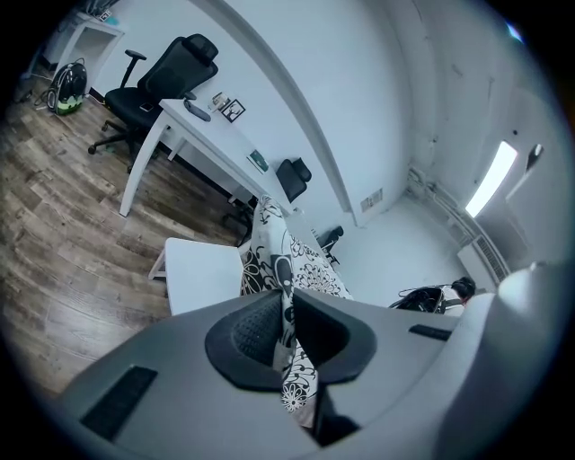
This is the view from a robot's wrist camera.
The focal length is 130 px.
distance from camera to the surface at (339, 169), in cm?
171.2 centimeters.
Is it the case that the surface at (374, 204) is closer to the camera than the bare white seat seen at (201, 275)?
No.
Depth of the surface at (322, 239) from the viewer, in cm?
305.4 centimeters.
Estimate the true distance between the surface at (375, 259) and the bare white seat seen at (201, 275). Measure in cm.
310.2 centimeters.
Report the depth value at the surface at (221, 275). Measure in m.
0.550 meters.
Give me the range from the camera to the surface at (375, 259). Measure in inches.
101.1 inches.
